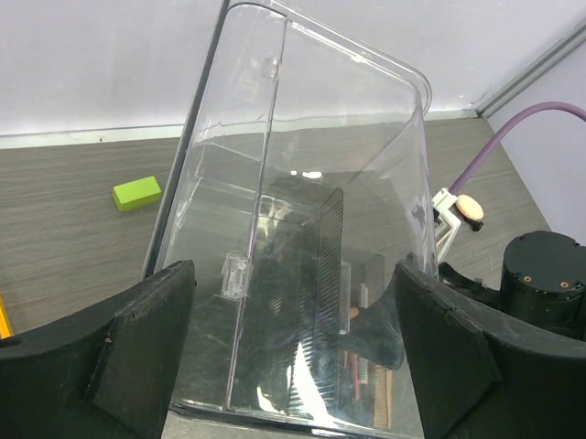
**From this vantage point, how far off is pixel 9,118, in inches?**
Approximately 18.0 inches.

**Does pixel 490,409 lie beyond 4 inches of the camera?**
No

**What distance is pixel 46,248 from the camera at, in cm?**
43.4 centimetres, roughly.

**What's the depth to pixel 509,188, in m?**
Close to 0.849 metres.

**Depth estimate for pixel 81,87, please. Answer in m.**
Depth: 0.461 metres.

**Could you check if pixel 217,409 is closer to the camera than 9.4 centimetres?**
No

